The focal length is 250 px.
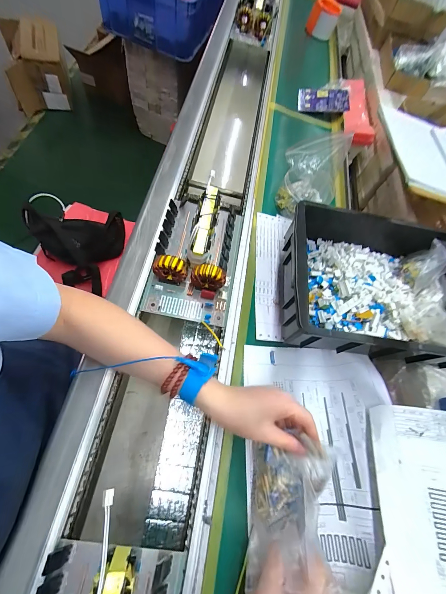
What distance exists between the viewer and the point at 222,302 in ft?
1.343

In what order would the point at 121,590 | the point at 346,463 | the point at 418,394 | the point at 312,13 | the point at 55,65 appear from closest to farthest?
1. the point at 121,590
2. the point at 346,463
3. the point at 418,394
4. the point at 312,13
5. the point at 55,65

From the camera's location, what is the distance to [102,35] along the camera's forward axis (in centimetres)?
125.3

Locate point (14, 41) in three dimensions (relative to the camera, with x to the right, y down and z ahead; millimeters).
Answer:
(-1201, -1475, 1465)

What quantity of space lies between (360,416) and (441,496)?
0.326ft

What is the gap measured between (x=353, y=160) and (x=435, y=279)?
1.495ft

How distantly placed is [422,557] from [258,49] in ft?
3.914

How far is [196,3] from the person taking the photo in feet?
3.096

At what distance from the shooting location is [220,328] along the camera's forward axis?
39.2 cm

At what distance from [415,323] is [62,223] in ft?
2.448

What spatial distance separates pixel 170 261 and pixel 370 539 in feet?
1.348

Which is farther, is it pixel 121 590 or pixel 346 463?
pixel 346 463

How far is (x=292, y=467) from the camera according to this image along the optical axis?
0.275 metres

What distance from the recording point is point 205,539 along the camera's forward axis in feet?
0.915

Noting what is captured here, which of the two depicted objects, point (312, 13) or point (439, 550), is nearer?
point (439, 550)

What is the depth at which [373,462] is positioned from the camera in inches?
11.59

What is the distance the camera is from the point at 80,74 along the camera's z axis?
1.554 meters

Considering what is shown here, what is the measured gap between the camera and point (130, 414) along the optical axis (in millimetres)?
418

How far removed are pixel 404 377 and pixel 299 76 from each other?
104.7 cm

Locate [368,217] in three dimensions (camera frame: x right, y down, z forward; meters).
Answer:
(0.224, -0.122, 0.391)

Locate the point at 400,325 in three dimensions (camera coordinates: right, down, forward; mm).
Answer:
(267, 43, 381)

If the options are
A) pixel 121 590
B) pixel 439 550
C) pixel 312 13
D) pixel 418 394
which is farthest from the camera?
pixel 312 13

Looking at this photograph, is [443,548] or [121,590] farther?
[443,548]
